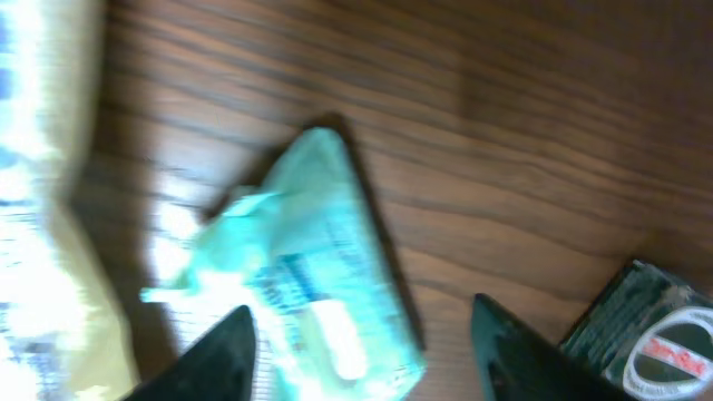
The dark green Zam-Buk ointment box @ (640, 338) appears at a camera distance of 0.17 metres.
Getting the TCP in line with the wipes pack @ (287, 246) takes 0.02 metres to the left and 0.01 metres up.
Measured from the camera, the wipes pack @ (287, 246) is 0.12 metres away.
The in-plane displacement between the gripper axis and the dark green Zam-Buk ointment box @ (640, 338) amounts to 0.14 metres to the right and 0.06 metres down.
